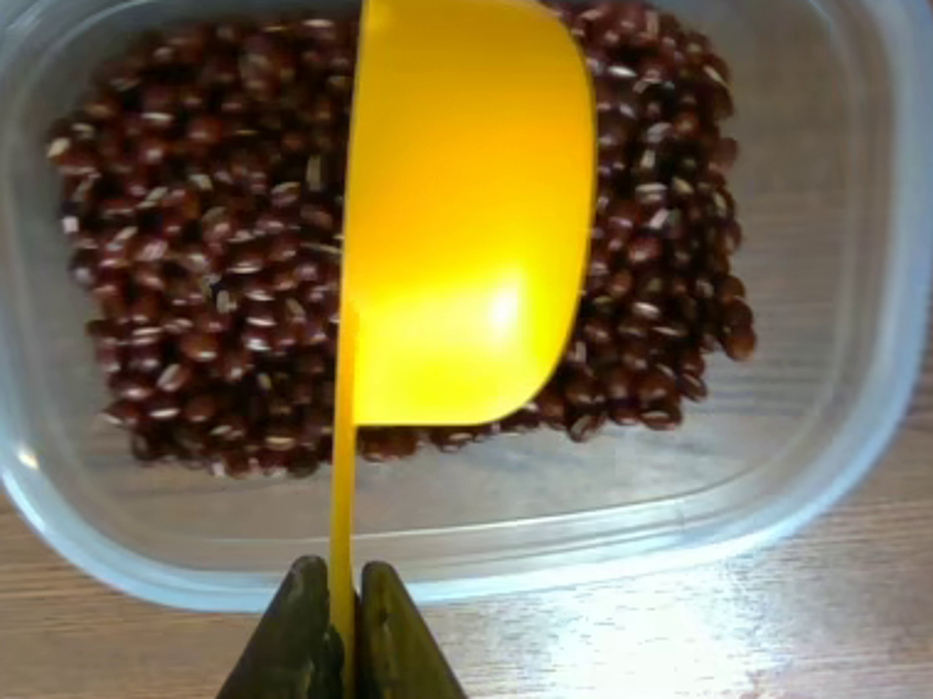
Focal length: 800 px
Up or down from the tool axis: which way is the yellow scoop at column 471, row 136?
Move up.

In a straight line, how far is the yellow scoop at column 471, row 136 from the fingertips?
0.060 m in a straight line.

